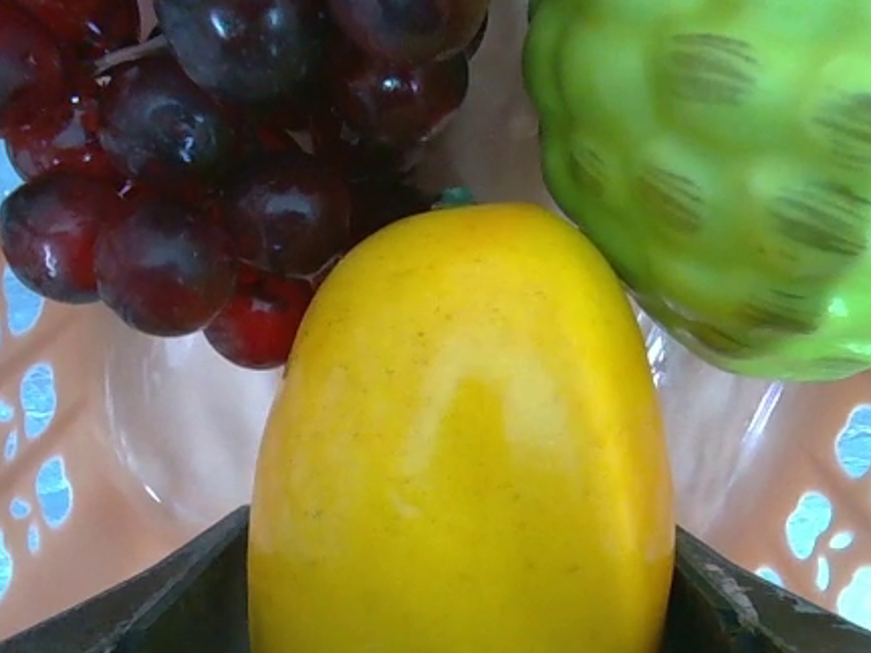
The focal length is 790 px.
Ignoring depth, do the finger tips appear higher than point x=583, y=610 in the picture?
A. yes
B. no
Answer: A.
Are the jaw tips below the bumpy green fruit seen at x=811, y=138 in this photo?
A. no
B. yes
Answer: B.
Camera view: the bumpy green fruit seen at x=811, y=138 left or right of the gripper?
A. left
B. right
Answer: B.
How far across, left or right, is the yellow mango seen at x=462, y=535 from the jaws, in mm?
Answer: right: 3 mm
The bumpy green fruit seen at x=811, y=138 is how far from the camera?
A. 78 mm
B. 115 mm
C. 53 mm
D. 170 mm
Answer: A.
